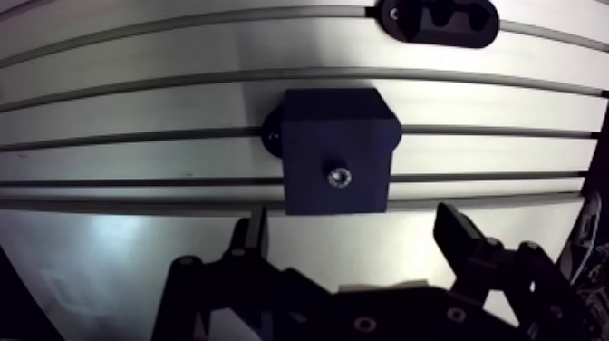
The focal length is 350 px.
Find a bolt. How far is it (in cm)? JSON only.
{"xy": [338, 175], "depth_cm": 23.1}
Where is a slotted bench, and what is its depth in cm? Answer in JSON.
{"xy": [136, 99], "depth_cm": 28.3}
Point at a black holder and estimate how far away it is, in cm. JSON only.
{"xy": [439, 18], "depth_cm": 21.3}
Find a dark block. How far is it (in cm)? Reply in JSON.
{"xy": [313, 127], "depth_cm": 21.9}
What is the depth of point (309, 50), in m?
0.26
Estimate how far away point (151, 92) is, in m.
0.28
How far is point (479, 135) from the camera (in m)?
0.29
